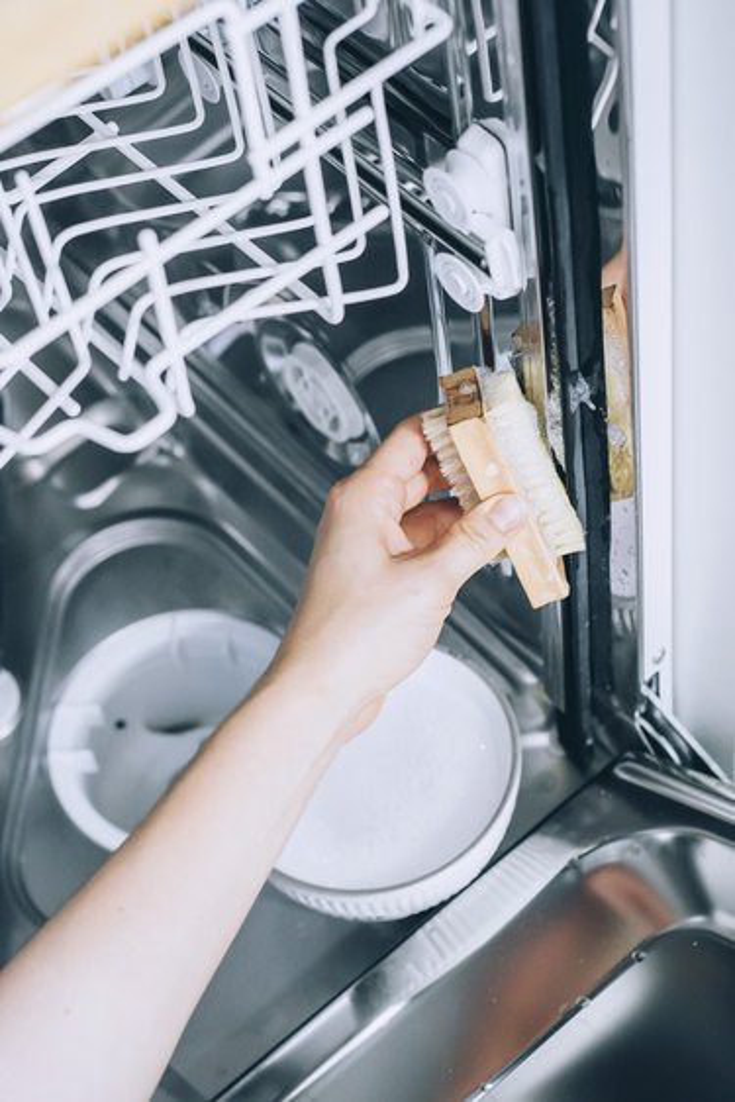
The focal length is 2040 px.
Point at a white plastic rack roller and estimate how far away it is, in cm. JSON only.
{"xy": [477, 216], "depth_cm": 98.3}
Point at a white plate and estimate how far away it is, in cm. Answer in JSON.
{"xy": [408, 801], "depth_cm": 125.4}
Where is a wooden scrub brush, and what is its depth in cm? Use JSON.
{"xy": [506, 465], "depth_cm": 103.8}
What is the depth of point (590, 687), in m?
1.211
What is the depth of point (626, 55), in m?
0.931
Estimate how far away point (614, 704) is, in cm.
121.4
